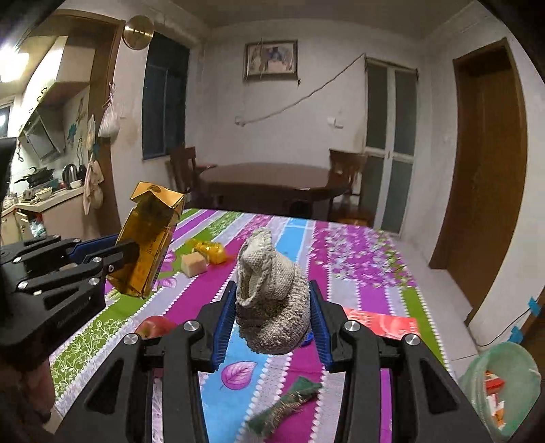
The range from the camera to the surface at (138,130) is 1.26 m.
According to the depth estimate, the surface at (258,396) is 0.18 m from the camera.
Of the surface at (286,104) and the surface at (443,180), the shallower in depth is the surface at (443,180).
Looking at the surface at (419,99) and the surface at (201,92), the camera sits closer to the surface at (419,99).
